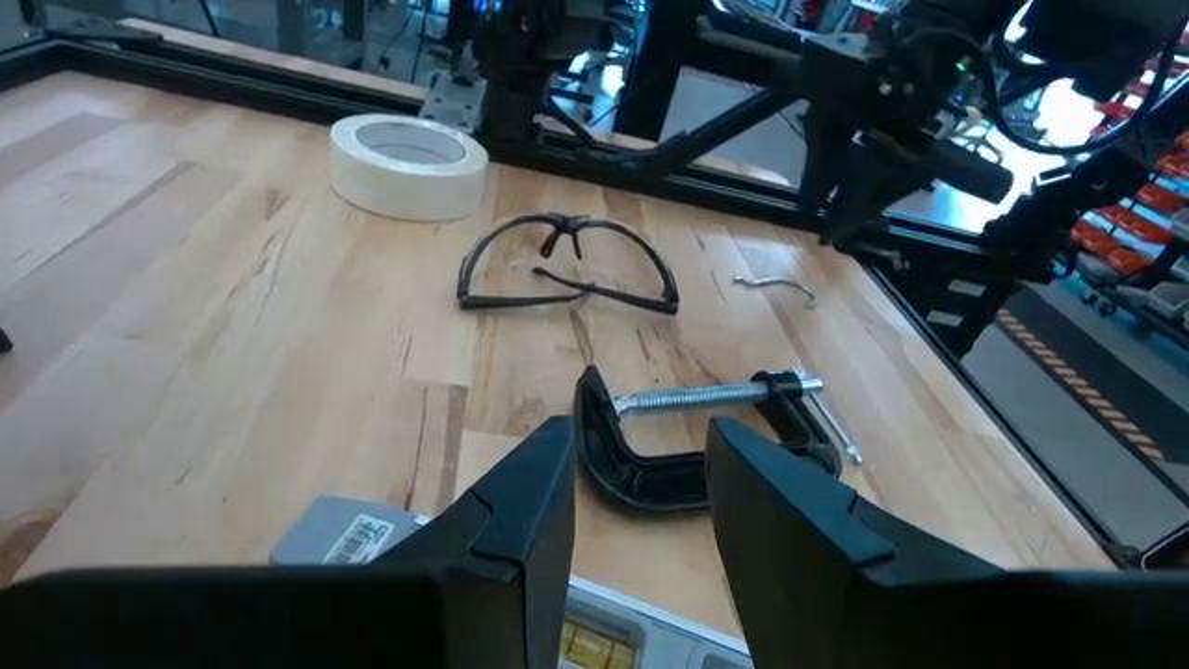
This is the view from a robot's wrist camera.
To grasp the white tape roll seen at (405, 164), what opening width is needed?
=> roughly 10.8 centimeters
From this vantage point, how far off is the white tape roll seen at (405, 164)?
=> It's 42.2 centimeters away.
